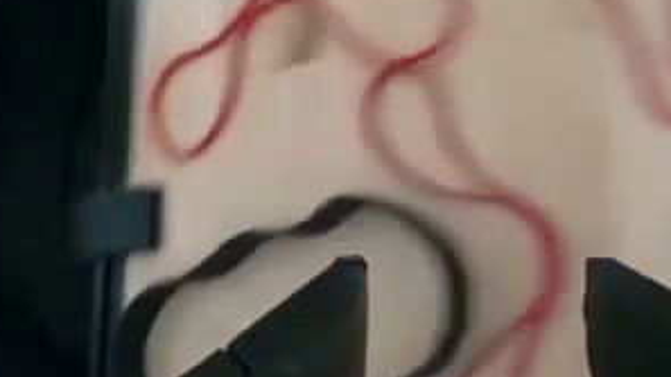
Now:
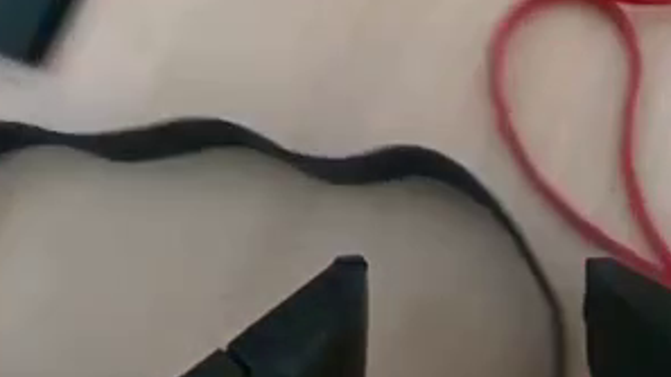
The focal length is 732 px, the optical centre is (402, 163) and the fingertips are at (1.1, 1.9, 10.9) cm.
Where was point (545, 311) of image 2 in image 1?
[441, 256]
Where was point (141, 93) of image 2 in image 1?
[210, 236]
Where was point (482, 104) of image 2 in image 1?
[368, 151]
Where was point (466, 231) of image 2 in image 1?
[385, 229]
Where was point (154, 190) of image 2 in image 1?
[238, 286]
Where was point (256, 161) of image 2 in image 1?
[277, 243]
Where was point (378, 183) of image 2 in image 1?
[335, 226]
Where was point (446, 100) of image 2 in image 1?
[348, 161]
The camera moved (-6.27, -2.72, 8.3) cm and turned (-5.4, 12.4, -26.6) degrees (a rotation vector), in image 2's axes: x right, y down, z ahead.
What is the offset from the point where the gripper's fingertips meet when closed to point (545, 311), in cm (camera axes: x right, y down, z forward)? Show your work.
Match in image 1: (441, 256)
Lens distortion: small
With the camera's turn undone = (441, 256) rotated by (5.4, -12.4, 26.6) degrees = (257, 161)
Shift in x = 257 - 545 = -288 px
Pixels from centre = 257 - 402 = -145 px
Depth = (focal length · move right - pixels from centre · move ahead) / shift = (732 · (-6.27) - (-145) · 8.3) / (-288) = (-4589.64 - (-1203.5)) / (-288) = -3386.14 / (-288) = 11.8 cm
Right of the camera = (x - centre x) · depth / focal length = (545 - 402) · 11.8 / 732 = 2.3 cm
Down from the camera = (y - centre y) · depth / focal length = (311 - 163) · 11.8 / 732 = 2.4 cm
From the fingertips = (right, down, depth) - fingertips = (2.3, 2.4, 11.8) - (1.1, 1.9, 10.9) = (1.2, 0.5, 0.9) cm
Between the fingers? maybe
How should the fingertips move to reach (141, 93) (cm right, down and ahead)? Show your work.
Match in image 1: (210, 236)
Lens distortion: small
With the camera's turn undone = (210, 236) rotated by (5.4, -12.4, 26.6) degrees = (35, 32)
Shift in x = 35 - 141 = -106 px
Pixels from centre = 35 - 402 = -367 px
Depth = (focal length · move right - pixels from centre · move ahead) / shift = (732 · (-6.27) - (-367) · 8.3) / (-106) = (-4589.64 - (-3046.1)) / (-106) = -1543.54 / (-106) = 14.6 cm
Right of the camera = (x - centre x) · depth / focal length = (141 - 402) · 14.6 / 732 = -5.2 cm
Down from the camera = (y - centre y) · depth / focal length = (93 - 163) · 14.6 / 732 = -1.4 cm
From the fingertips = (right, down, depth) - fingertips = (-5.2, -1.4, 14.6) - (1.1, 1.9, 10.9) = (-6.3, -3.3, 3.7) cm
Between the fingers? no
